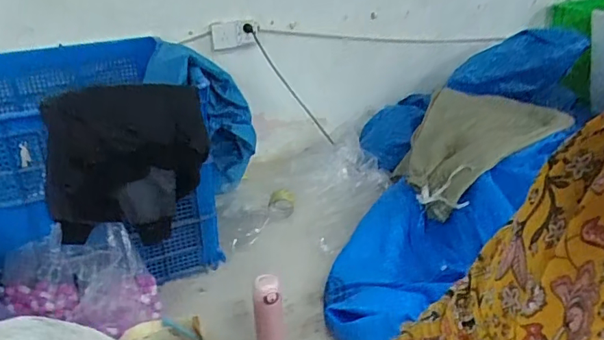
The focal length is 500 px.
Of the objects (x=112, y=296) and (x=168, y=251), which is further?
(x=168, y=251)

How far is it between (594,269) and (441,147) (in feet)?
4.585

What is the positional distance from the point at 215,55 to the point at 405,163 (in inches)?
29.74

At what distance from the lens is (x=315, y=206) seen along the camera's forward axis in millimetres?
1626

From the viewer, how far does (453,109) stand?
1707 mm

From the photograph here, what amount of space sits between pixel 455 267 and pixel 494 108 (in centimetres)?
74.8

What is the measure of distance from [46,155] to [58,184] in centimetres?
6.8

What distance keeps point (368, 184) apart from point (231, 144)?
478 mm

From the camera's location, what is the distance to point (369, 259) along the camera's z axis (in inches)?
54.50

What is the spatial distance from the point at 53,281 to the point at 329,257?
726mm

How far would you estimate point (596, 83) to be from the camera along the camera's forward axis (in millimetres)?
2029

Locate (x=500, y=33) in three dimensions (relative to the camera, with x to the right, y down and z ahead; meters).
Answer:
(0.897, -0.615, 2.256)

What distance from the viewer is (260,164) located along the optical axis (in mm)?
1994

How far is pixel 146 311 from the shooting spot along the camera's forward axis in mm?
1193

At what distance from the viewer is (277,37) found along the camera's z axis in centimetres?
163.4

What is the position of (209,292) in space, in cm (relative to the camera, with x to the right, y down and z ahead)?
(-24.6, 32.4, 132.0)

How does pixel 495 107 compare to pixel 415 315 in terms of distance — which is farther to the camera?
pixel 495 107

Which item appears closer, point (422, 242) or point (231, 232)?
point (422, 242)

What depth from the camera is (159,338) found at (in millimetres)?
961

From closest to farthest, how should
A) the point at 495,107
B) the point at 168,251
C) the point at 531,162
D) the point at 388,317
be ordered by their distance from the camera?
the point at 388,317 → the point at 168,251 → the point at 531,162 → the point at 495,107

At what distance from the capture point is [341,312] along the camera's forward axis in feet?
3.739

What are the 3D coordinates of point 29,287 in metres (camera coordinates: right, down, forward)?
(-0.619, 0.266, 1.130)

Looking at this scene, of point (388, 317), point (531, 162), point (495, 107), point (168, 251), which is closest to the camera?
point (388, 317)
